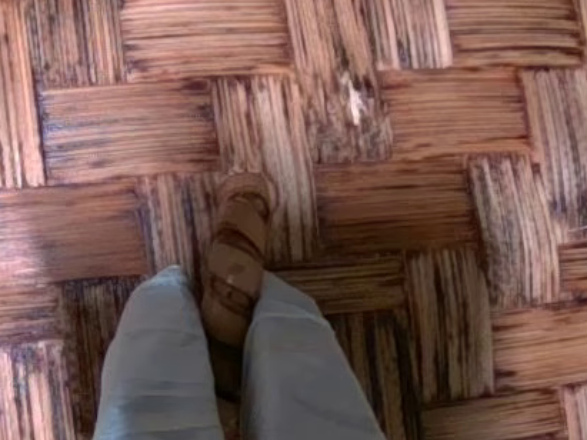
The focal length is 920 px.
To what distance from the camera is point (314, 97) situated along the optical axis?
6.59 inches

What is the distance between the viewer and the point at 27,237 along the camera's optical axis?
0.499 ft

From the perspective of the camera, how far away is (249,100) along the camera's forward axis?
16.4cm

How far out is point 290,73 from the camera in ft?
0.545

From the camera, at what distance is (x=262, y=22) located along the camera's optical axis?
16.4cm

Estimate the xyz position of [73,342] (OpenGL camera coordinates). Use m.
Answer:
(-0.038, -0.021, -0.152)

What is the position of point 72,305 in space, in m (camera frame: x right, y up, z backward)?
(-0.038, -0.014, -0.153)

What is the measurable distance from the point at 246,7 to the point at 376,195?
40 mm

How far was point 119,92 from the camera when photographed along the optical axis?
0.158 m

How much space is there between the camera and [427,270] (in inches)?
6.67

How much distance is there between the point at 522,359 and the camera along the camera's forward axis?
0.170 meters

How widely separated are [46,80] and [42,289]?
0.035m

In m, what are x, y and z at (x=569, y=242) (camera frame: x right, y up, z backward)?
(0.048, -0.004, -0.176)

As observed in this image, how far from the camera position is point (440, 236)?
0.562ft

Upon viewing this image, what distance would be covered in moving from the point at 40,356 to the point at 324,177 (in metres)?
0.059
